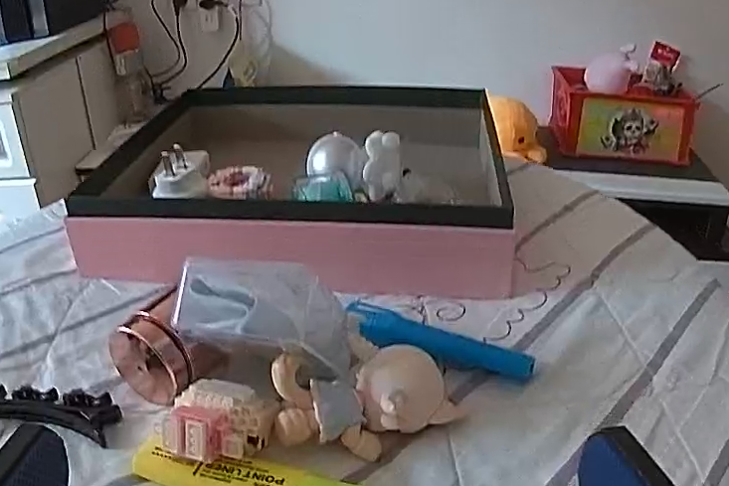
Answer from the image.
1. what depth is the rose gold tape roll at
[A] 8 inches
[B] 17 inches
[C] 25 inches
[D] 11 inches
[D] 11 inches
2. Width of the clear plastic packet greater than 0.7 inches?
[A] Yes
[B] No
[A] Yes
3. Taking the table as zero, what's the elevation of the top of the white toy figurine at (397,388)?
1 inch
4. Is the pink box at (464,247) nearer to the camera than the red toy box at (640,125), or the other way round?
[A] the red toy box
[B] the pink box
[B] the pink box
